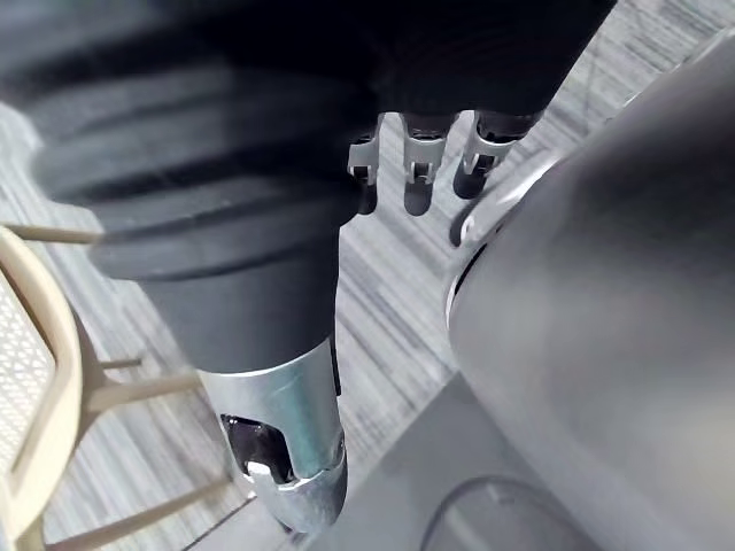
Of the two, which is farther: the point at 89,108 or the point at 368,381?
the point at 368,381

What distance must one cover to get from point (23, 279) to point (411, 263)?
54.3 centimetres

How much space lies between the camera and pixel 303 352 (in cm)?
6.9

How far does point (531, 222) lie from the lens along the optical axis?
134mm

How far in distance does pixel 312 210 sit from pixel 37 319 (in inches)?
20.18

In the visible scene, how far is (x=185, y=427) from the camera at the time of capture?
0.851m

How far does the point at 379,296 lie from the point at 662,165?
0.551 metres

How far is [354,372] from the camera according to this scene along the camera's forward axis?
2.167 feet

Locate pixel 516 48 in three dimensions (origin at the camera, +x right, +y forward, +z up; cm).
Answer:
(3.2, 7.0, 4.9)

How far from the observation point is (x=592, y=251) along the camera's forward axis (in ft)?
0.346

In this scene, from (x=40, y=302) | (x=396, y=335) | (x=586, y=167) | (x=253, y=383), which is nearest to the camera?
(x=253, y=383)

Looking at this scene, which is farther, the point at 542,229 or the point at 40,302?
the point at 40,302

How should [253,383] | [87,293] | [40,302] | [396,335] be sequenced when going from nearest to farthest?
[253,383]
[40,302]
[396,335]
[87,293]

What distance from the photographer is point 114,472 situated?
0.980 metres

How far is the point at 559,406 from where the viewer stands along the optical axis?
0.116 meters

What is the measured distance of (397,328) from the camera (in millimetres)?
625

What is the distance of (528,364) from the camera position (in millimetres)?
127

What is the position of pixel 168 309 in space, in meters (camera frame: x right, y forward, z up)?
(-0.034, 0.062, -0.004)

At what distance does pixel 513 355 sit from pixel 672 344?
0.174 feet

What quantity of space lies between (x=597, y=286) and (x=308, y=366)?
89 mm

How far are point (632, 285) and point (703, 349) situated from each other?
0.071ft

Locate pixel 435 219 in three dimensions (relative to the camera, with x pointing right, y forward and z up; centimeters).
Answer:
(13.1, 59.6, 11.8)

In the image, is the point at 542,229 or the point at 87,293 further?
the point at 87,293
